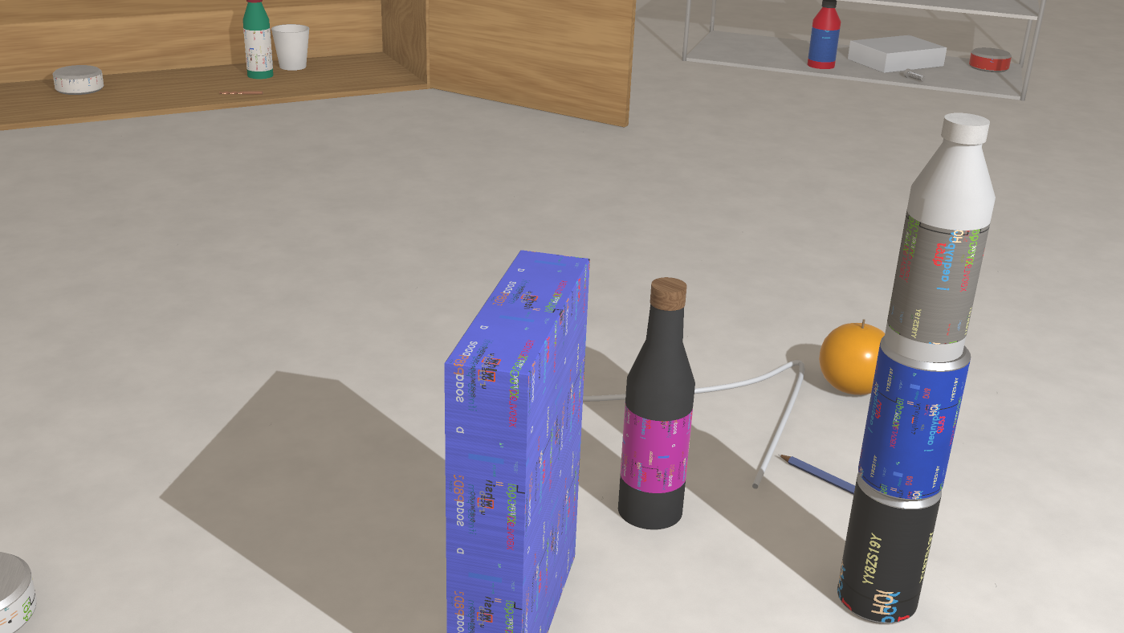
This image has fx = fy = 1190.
**Could you estimate how far the can at (885, 554) is from the camera?**
93.9 cm

**Is the spot at (528, 306) nearer the camera than the pencil at (819, 473) is? True or false?**
True

**Between the spot at (182, 62) and the bottle at (657, 416), which is further from where the shot was taken?**
The spot at (182, 62)

**How far off is the spot at (972, 144) from whoever took this picture?**
80.7 cm

**From where this photo was taken, how far away is the spot at (857, 317)?**
148.2 cm

**Work out how much farther the spot at (1038, 26) lies from the camera than the spot at (838, 330) does.**
104.3 cm

